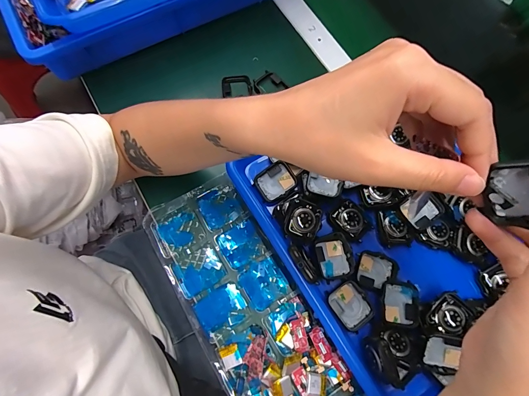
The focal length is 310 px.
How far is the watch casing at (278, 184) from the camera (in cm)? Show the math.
Endpoints: (260, 194), (292, 171)
Real size ≈ 4.3 cm
Size in pixels = √((292 − 260)² + (194 − 171)²) = 39 px
Depth = focal length × real size ÷ size in pixels = 310 × 4.3 ÷ 39 = 34.2 cm
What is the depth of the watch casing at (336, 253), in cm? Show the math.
Endpoints: (329, 234), (340, 279)
Real size ≈ 4.8 cm
Size in pixels = √((340 − 329)² + (279 − 234)²) = 46 px
Depth = focal length × real size ÷ size in pixels = 310 × 4.8 ÷ 46 = 32.3 cm
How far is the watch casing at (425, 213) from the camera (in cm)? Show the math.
Endpoints: (407, 219), (438, 197)
Real size ≈ 4.2 cm
Size in pixels = √((438 − 407)² + (219 − 197)²) = 38 px
Depth = focal length × real size ÷ size in pixels = 310 × 4.2 ÷ 38 = 34.3 cm
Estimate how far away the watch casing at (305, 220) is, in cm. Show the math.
Endpoints: (311, 202), (292, 240)
Real size ≈ 4.4 cm
Size in pixels = √((311 − 292)² + (240 − 202)²) = 42 px
Depth = focal length × real size ÷ size in pixels = 310 × 4.4 ÷ 42 = 32.5 cm
